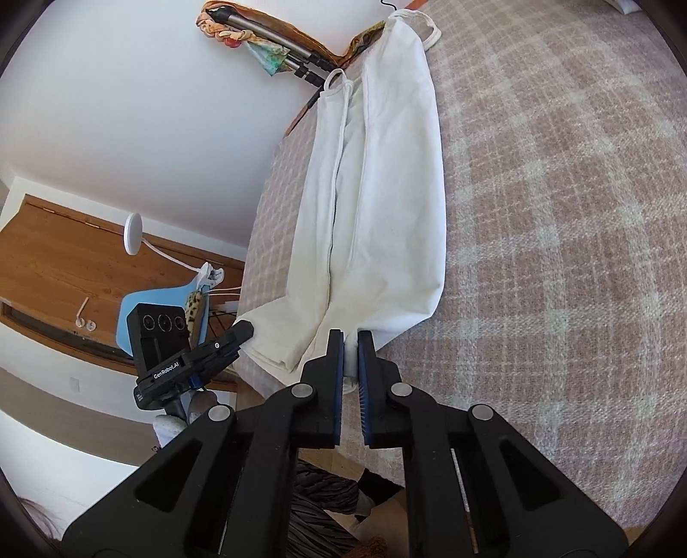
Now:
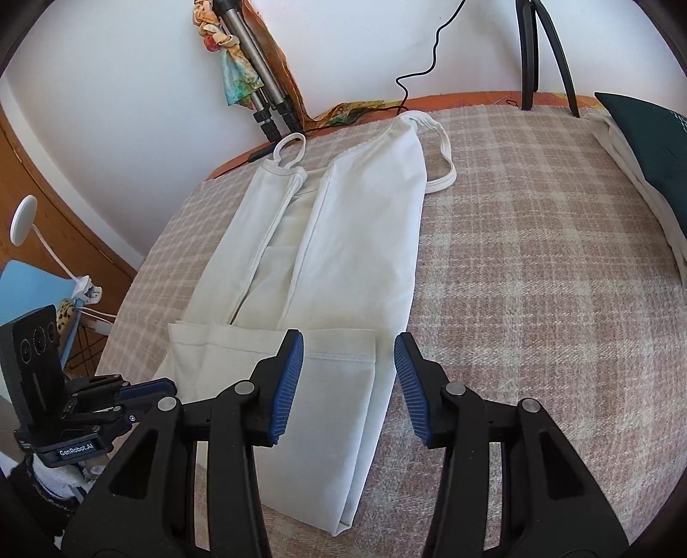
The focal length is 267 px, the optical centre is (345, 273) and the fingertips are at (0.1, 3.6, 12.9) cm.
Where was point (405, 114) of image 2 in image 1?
[393, 16]
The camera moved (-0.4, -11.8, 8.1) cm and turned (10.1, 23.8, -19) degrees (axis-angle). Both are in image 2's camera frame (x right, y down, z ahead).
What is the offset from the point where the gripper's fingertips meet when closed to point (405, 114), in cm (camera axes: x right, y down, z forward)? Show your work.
In image 1: (393, 16)
Lens distortion: too large to triangulate
Depth ~ 21.7 cm
Right of the camera ~ 5.8 cm
Down from the camera ~ -15.2 cm
From the fingertips = (right, down, depth) - fingertips = (5.8, -15.2, 21.7) - (0.1, 3.6, 12.9) = (5.7, -18.8, 8.8) cm
Between the fingers? no
